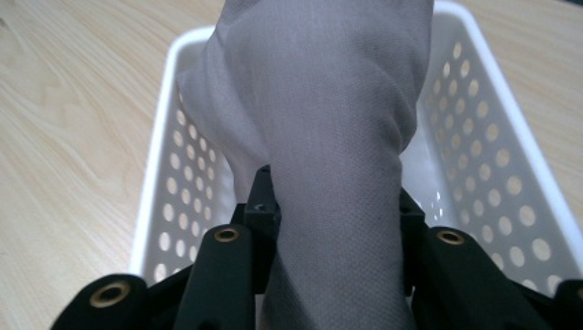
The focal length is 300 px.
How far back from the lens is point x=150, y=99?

10.2 inches

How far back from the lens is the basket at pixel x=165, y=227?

5.5 inches

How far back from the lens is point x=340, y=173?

2.6 inches

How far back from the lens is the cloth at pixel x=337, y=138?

2.7 inches

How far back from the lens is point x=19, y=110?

10.7 inches

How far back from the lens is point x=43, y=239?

8.3 inches

